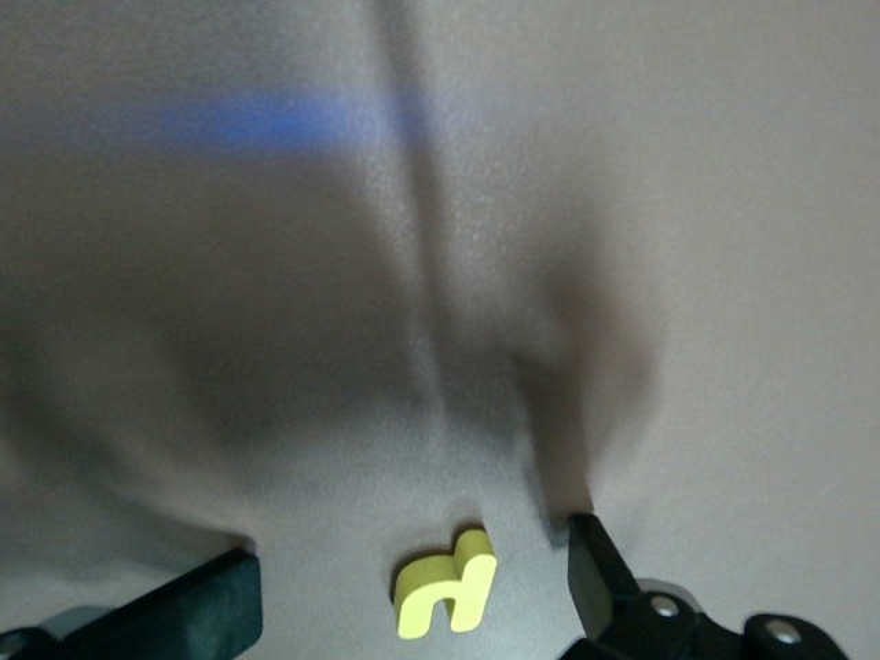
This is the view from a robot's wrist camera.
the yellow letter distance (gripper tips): 1.3 inches
